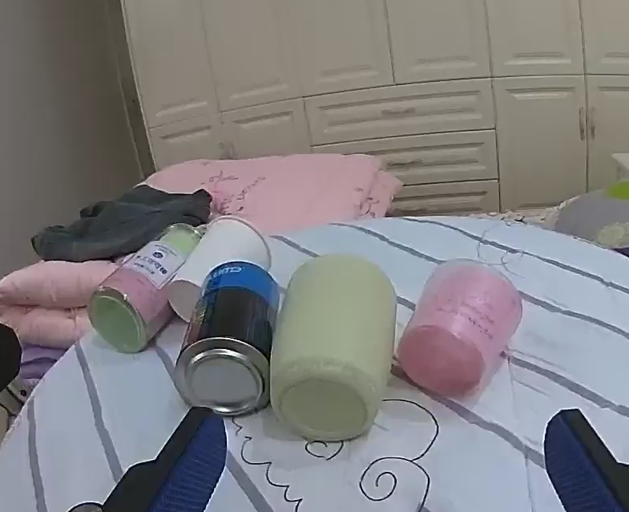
the surface at (507, 473) range from camera = 9 inches
more distant of the surface at (258, 345) / the surface at (195, 119) = the surface at (195, 119)
viewer distance to the surface at (52, 339) = 43 inches
the surface at (610, 497) camera range = 3 inches
range to the surface at (594, 301) = 13 inches
